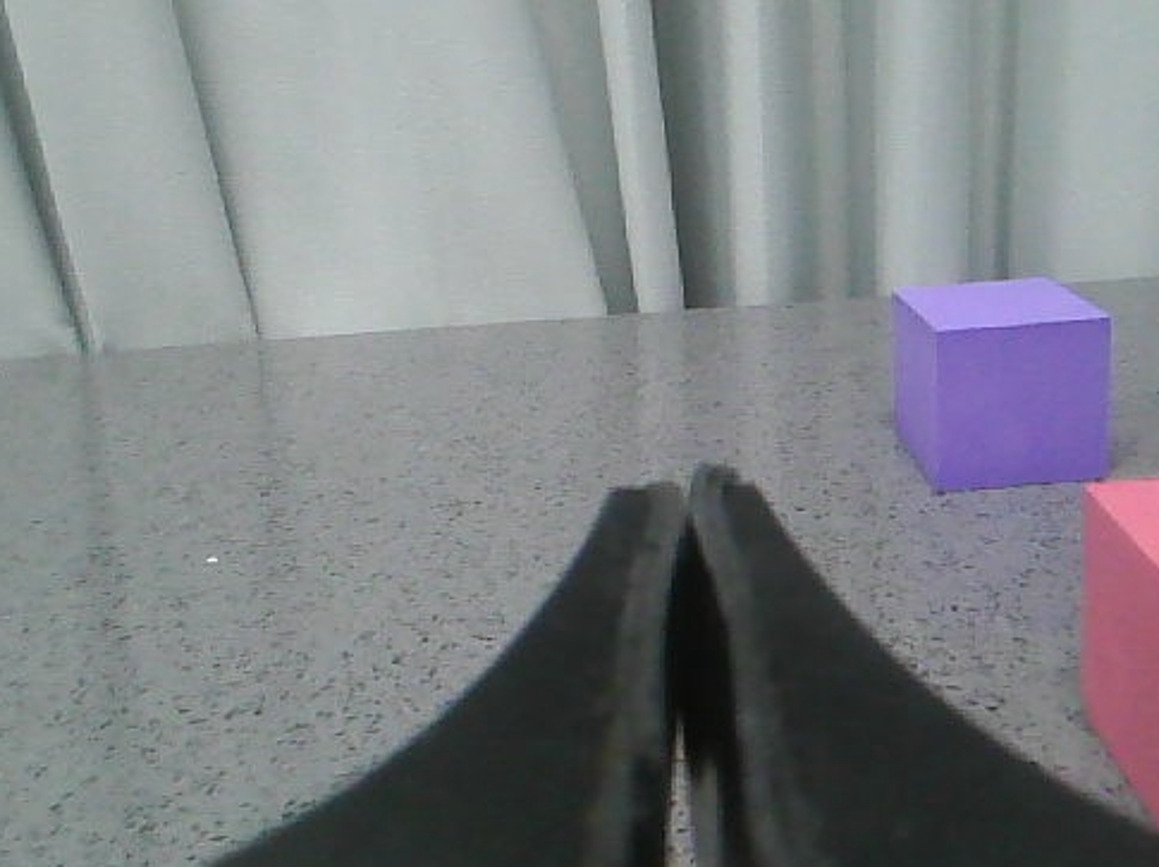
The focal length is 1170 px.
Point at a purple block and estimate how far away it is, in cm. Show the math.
Location: (1000, 357)
Edge pixels: (897, 388), (1107, 378)
Size in pixels = √((1107 - 897)² + (388 - 378)²) = 210 px
Physical size ≈ 7.7 cm
Depth = focal length × physical size / size in pixels = 1170 × 7.7 / 210 = 42.9 cm
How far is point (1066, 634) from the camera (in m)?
0.32
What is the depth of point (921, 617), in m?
0.33
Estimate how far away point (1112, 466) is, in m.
0.43
